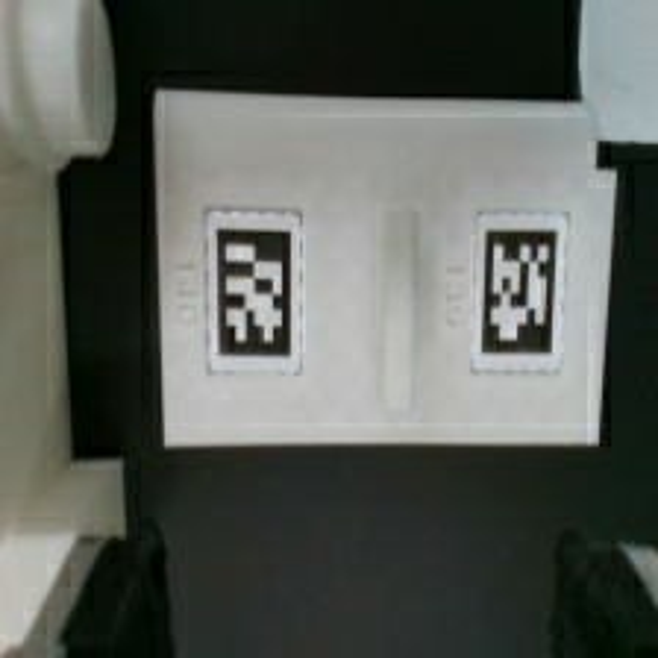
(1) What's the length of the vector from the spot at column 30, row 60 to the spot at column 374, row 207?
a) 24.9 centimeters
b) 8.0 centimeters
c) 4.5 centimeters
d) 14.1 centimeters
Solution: b
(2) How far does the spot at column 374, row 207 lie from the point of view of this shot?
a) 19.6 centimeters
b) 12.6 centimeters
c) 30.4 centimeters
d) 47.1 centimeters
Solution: b
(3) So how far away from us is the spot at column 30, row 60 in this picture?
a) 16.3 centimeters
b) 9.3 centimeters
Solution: b
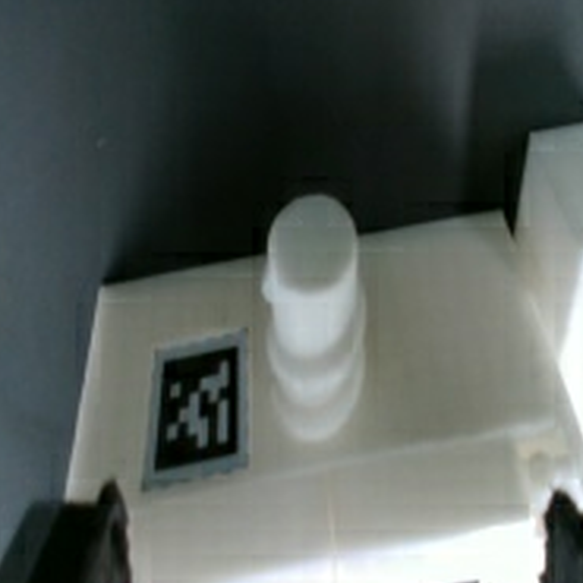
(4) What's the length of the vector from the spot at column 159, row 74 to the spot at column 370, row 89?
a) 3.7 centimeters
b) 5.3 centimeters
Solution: b
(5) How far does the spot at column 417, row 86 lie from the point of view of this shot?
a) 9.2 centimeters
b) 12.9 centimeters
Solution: b
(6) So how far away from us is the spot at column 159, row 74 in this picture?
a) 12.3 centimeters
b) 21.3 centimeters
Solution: a
